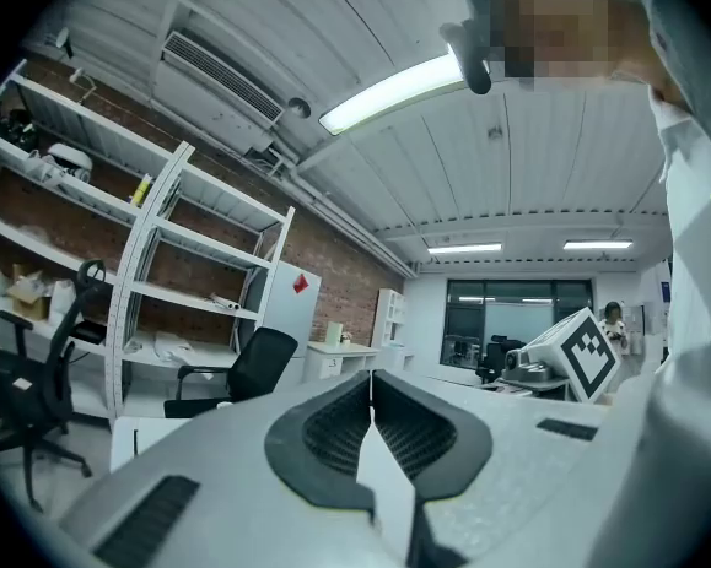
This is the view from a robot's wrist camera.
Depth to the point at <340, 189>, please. The point at <340, 189> appears at a camera distance of 2576 millimetres.
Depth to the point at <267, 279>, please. The point at <267, 279> appears at a camera distance of 1460 millimetres.
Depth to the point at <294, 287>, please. The point at <294, 287> appears at a camera distance of 1716 millimetres.
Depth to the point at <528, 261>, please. The point at <528, 261> appears at a camera distance of 3222 millimetres.
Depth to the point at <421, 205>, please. The point at <421, 205> appears at a camera distance of 2532 millimetres.
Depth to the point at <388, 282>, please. The point at <388, 282> appears at a camera distance of 4415 millimetres.
